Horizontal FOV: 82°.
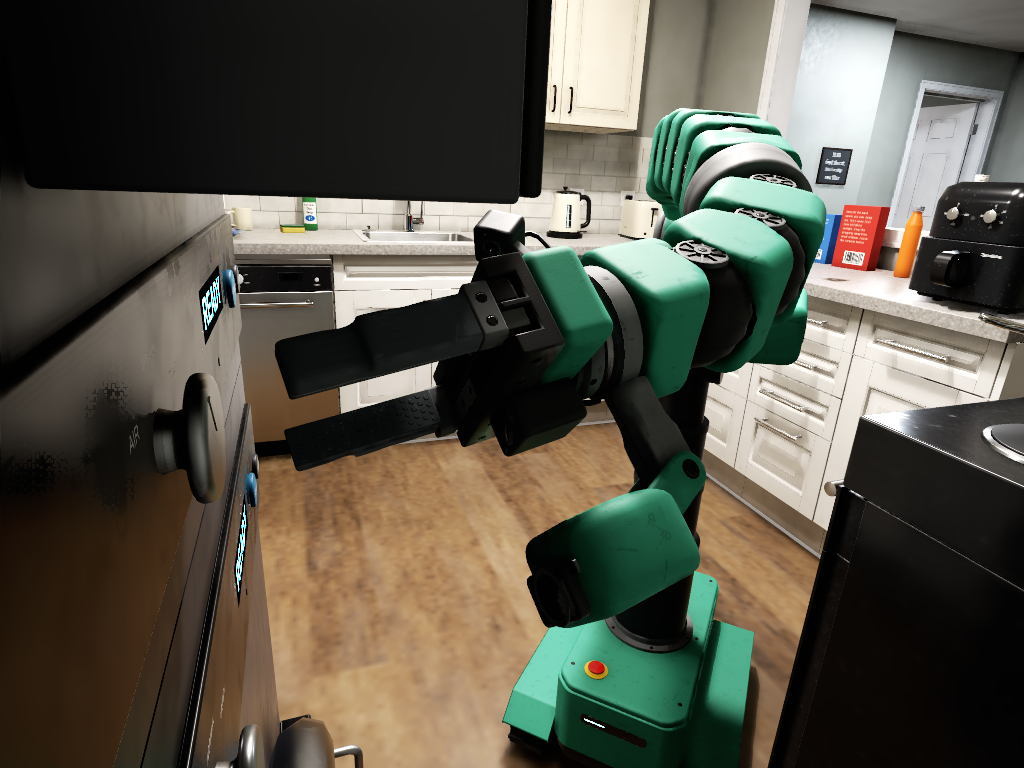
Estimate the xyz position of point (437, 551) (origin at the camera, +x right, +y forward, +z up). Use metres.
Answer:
(-0.246, 1.961, -0.554)

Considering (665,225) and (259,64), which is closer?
(259,64)

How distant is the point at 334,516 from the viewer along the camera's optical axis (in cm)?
213.2

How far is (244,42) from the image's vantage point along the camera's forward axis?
0.468 ft

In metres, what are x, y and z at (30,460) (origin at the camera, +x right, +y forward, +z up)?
(-0.099, 0.122, -0.016)

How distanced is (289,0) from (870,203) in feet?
20.349

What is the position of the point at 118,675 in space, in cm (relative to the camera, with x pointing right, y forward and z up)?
(-10.9, 16.5, -8.1)

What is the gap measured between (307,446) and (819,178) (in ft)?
17.413

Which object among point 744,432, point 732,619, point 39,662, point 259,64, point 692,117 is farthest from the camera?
point 744,432

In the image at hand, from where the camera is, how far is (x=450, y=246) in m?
2.411

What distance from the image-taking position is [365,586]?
1.779 meters

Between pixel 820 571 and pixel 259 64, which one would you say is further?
pixel 820 571

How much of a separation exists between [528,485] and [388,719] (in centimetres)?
117.3

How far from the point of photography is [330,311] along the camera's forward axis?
93.00 inches

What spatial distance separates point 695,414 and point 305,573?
4.302ft

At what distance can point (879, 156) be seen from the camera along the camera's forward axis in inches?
200.72

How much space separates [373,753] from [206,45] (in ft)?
4.731

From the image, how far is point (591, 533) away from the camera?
227mm

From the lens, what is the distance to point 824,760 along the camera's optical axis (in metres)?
0.837

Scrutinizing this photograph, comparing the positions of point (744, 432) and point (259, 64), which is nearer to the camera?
point (259, 64)

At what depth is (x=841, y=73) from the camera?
4.432 metres

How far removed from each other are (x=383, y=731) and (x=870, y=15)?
5.463 m

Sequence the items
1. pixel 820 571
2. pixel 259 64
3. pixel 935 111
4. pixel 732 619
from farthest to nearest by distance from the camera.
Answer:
pixel 935 111, pixel 732 619, pixel 820 571, pixel 259 64
